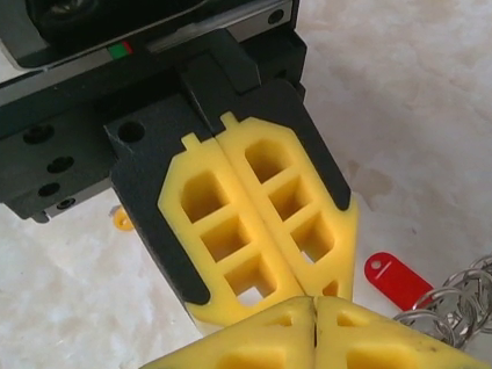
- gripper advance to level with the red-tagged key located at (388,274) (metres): 0.147
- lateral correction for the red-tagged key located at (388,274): right
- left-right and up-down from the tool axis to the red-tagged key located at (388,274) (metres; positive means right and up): 0.045, -0.117
